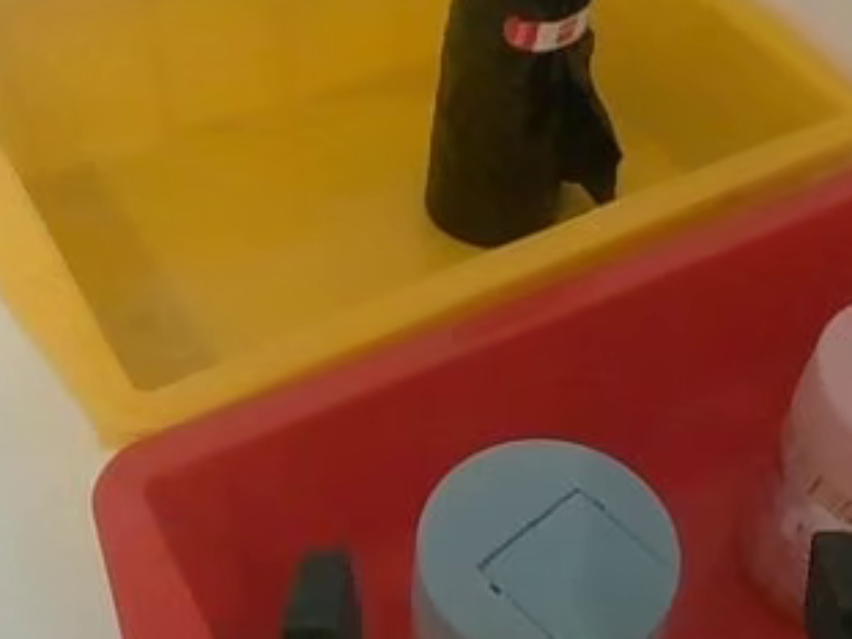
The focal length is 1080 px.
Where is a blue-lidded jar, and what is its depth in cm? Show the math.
Pixel: (541, 574)
Opposite edges: (412, 606), (669, 606)
Size in pixels = 669 - 412 = 257 px
Actual size ≈ 4.6 cm
Distance from the camera = focal length · actual size / size in pixels = 1080 · 4.6 / 257 = 19.3 cm
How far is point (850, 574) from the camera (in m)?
0.164
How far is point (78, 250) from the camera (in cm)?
33.8
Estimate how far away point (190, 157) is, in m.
0.371
